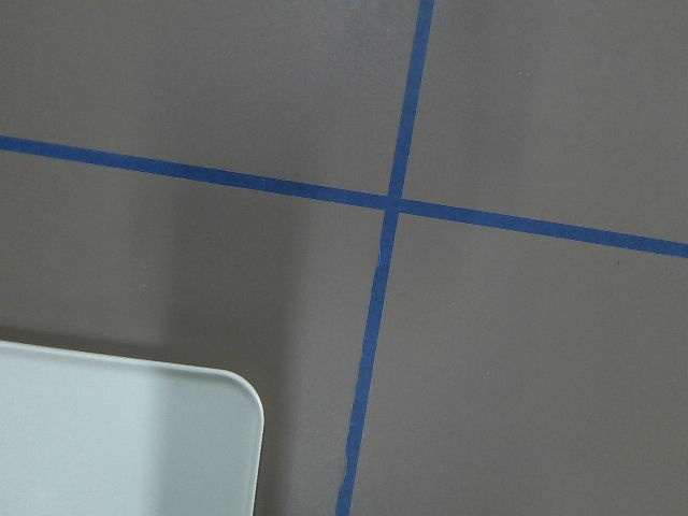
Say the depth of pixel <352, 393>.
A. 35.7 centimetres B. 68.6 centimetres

A. 35.7 centimetres

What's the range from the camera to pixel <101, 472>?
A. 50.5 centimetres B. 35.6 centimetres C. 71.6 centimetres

B. 35.6 centimetres

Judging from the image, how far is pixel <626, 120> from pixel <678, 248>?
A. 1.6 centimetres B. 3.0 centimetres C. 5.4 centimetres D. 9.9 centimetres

D. 9.9 centimetres

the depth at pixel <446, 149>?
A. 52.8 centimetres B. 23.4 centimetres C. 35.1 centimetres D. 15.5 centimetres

C. 35.1 centimetres

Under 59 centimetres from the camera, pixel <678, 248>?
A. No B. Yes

B. Yes

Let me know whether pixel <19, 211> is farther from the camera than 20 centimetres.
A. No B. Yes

B. Yes

